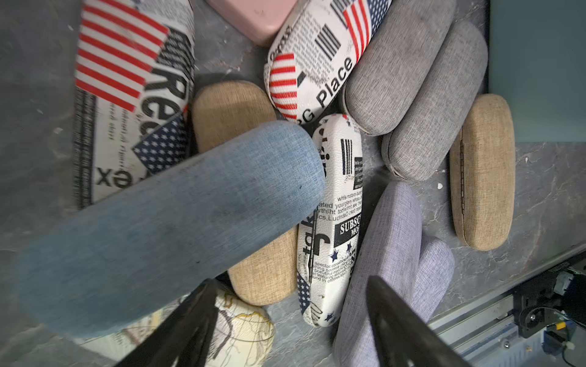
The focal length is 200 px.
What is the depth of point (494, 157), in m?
0.210
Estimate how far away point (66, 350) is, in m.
0.152
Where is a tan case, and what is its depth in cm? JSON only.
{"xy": [483, 148], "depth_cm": 20.7}
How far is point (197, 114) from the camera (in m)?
0.136
